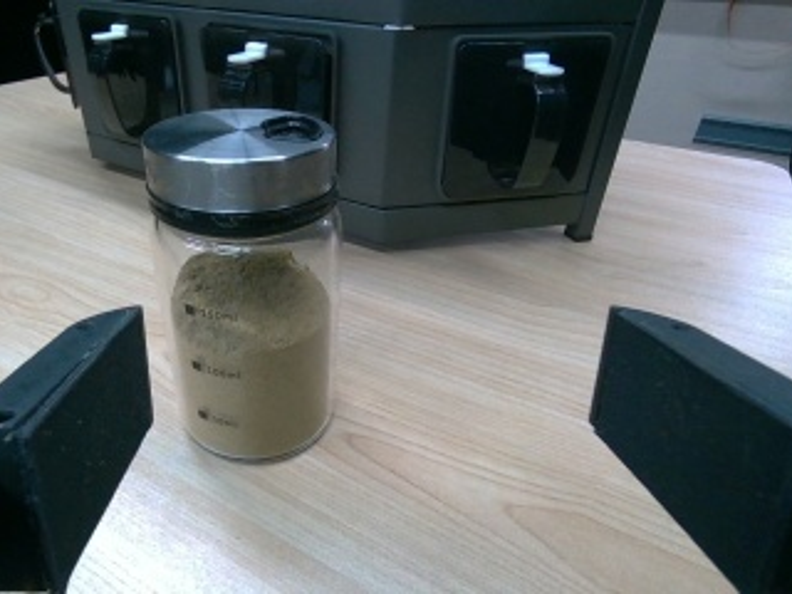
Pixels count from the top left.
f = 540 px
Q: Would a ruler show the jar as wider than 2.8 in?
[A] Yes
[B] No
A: [B]
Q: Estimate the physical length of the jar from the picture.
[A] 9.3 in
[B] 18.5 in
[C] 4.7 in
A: [C]
